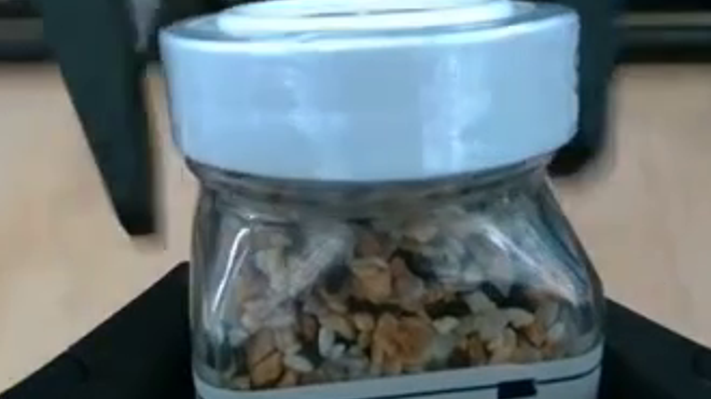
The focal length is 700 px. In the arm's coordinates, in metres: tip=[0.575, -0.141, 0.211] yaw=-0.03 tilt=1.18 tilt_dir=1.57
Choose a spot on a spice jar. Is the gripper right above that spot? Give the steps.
Spice jar: at (382, 305)
Going straight down, the gripper lands at: (354, 283)
Error right in the picture ≈ 0.001 m
Error up in the picture ≈ -0.028 m
Picture right, in the arm's axes = (cos(yaw), sin(yaw)) = (cos(-0.03), sin(-0.03)) = (1.000, -0.030)
Picture up, in the arm's axes = (-sin(yaw), cos(yaw)) = (0.030, 1.000)
Move = error right × picture right + error up × picture up = 0.001 × (1.000, -0.030) + (-0.028) × (0.030, 1.000) = (0.000, -0.028) m
New position = tip + move = (0.575, -0.141) + (0.000, -0.028) = (0.575, -0.169) m
Distance to move = √(0.000² + (-0.028)²) = 0.028 m
Lined up (within 0.02 m)? 0.028 ≥ 0.02, so no
